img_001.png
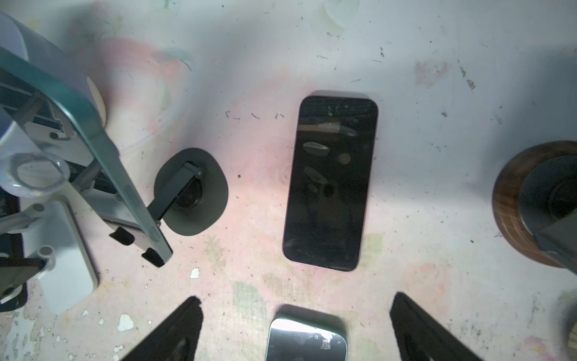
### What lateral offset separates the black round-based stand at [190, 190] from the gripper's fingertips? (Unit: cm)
10.3 centimeters to the left

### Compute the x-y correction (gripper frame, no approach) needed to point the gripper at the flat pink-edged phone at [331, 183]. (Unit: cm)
3.7 centimeters to the right, 0.8 centimeters up

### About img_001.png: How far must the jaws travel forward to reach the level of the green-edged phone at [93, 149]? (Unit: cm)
2.2 centimeters

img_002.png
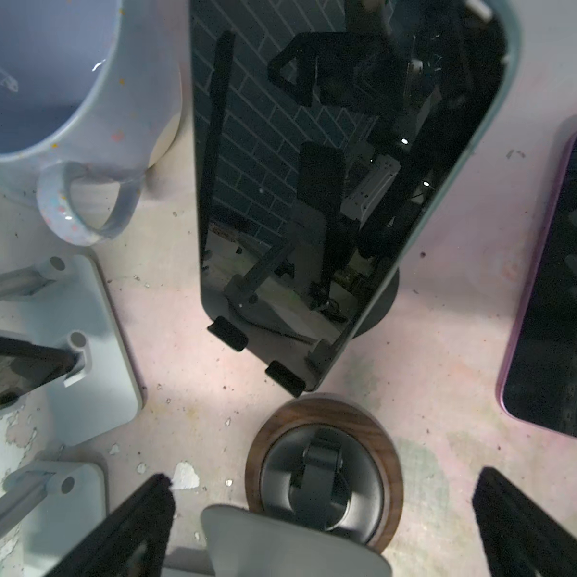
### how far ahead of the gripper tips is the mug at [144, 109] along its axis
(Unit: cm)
12.1 centimeters

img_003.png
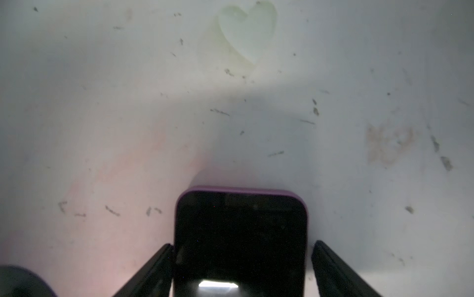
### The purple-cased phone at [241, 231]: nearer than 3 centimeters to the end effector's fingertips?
Yep

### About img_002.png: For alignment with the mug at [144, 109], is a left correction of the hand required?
Yep

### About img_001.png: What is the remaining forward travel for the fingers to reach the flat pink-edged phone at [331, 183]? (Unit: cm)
10.5 centimeters

